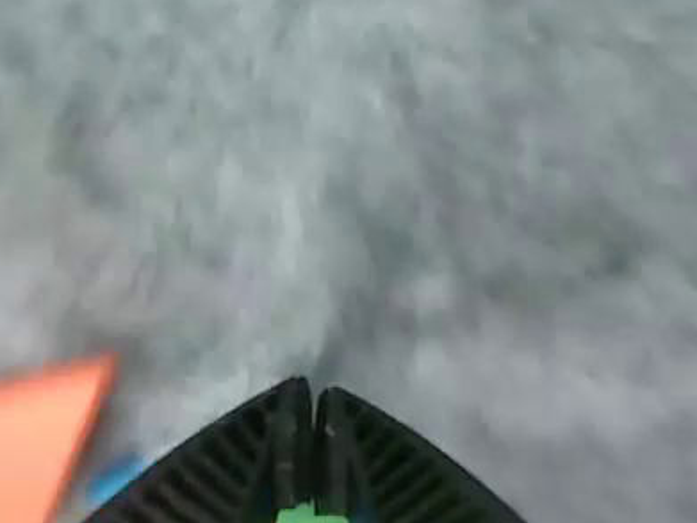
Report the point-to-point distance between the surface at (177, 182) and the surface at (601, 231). about 6.8 cm
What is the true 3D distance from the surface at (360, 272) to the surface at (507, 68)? about 4.0 cm
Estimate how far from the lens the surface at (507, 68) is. about 11.8 cm
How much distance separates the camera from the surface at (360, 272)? about 13.5 cm
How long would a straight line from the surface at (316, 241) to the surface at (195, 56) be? about 3.5 cm
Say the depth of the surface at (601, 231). about 12.9 cm
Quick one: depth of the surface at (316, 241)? about 13.2 cm
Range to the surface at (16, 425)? about 14.1 cm
